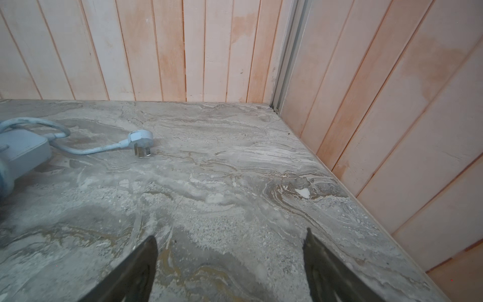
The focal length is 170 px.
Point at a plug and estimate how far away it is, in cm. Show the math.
Pixel: (139, 137)
Opposite edges: (139, 129), (142, 156)
Size in the image = sqrt((142 - 139)^2 + (156 - 129)^2) = 27 px
Physical size ≈ 4.1 cm
Distance from the camera = focal length * physical size / size in the image = 170 * 4.1 / 27 = 25.8 cm
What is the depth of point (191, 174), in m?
0.256
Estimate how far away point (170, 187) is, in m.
0.235
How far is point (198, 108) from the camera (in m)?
0.440
